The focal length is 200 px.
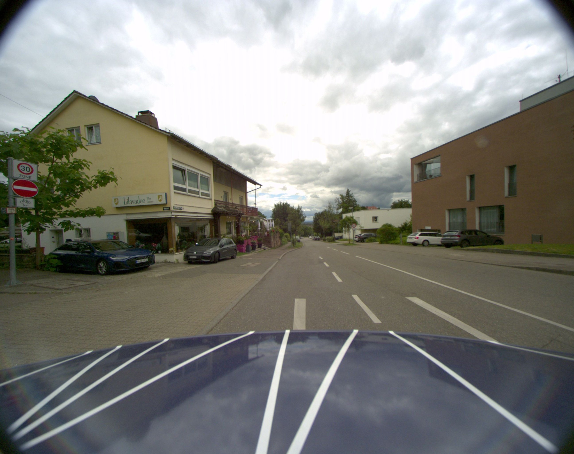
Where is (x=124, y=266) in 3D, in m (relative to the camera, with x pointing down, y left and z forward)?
(1.51, 6.59, 8.13)

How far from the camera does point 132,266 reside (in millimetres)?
8220

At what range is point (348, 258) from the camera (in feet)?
42.5

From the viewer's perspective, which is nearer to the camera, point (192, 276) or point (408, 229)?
point (192, 276)

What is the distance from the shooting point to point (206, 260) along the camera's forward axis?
10.7 metres

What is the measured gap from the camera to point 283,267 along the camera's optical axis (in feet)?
34.7

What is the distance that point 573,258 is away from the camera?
866cm

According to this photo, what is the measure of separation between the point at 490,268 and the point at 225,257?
1324 centimetres

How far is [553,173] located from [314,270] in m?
19.3

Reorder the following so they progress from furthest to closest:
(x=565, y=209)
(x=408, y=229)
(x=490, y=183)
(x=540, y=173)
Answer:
(x=408, y=229) → (x=490, y=183) → (x=540, y=173) → (x=565, y=209)

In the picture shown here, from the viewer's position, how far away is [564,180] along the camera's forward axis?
13860 mm

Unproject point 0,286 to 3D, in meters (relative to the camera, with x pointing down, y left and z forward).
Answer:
(1.87, 9.36, 6.57)

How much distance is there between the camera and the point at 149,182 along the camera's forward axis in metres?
11.3

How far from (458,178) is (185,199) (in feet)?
84.8

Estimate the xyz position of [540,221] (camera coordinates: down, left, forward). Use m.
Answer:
(-0.59, -18.95, 15.14)

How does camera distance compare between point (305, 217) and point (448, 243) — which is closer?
point (448, 243)

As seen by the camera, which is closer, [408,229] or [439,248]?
[439,248]

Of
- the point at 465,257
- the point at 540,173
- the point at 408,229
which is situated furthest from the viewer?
the point at 408,229

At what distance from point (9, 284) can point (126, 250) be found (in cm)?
344

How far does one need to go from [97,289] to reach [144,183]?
270 inches

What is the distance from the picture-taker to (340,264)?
10691mm

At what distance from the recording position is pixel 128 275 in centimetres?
877

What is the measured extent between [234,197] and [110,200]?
11617 millimetres
